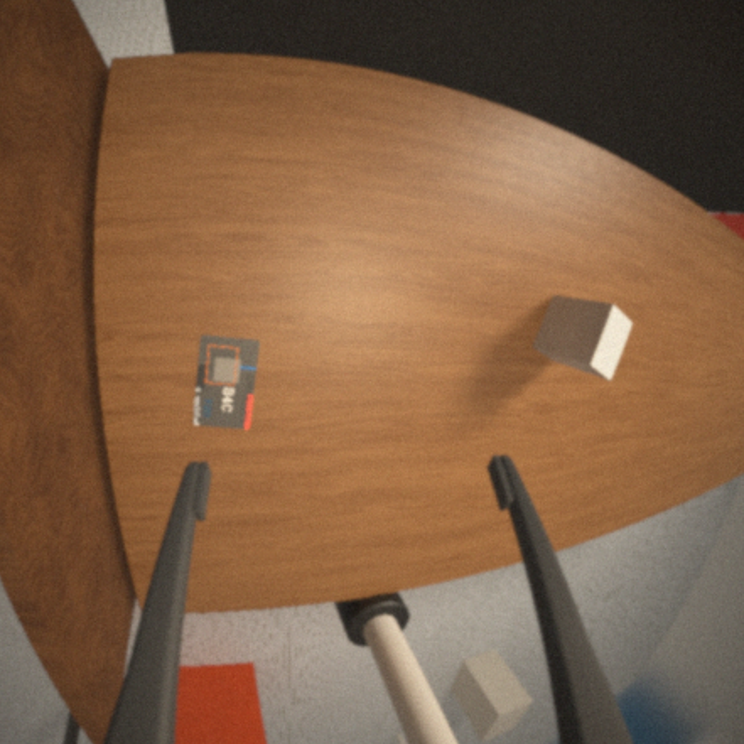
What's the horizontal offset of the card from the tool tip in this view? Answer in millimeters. Left by 89 mm.
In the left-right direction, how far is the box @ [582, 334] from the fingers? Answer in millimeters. Right by 273 mm.
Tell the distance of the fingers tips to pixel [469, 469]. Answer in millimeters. 392 mm.
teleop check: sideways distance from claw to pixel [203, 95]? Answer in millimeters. Left by 103 mm.
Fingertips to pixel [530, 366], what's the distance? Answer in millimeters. 410 mm.
